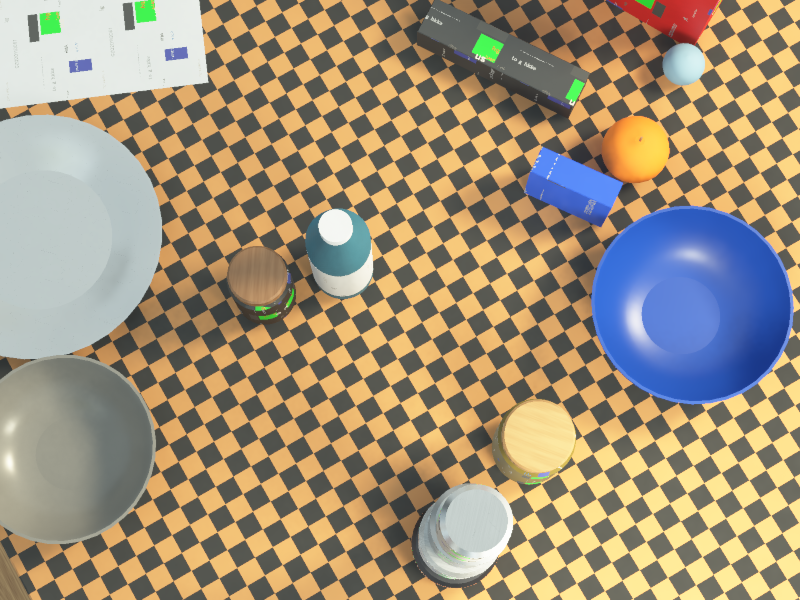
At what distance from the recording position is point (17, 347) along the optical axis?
4.934 feet

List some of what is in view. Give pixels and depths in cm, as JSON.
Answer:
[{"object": "jar", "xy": [533, 441], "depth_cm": 138.5}]

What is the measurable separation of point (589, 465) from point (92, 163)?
586 millimetres

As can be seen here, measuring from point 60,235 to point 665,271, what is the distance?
2.009 feet

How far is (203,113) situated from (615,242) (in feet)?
1.457

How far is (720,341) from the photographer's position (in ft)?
4.981

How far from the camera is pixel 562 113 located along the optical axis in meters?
1.561

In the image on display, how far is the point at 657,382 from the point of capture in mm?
1491

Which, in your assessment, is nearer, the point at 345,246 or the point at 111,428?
the point at 345,246

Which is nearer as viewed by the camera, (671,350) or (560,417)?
(560,417)

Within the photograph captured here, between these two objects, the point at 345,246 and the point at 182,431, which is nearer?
the point at 345,246

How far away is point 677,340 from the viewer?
4.987 feet

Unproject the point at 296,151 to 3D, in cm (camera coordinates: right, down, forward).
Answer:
(-10.6, -15.2, 156.2)

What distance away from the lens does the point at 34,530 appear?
1.453m

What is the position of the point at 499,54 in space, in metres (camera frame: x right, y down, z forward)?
(0.101, -0.248, 1.540)

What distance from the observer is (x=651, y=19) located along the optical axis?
1571 millimetres

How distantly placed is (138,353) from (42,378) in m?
0.097

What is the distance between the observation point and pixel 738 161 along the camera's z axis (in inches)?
61.40
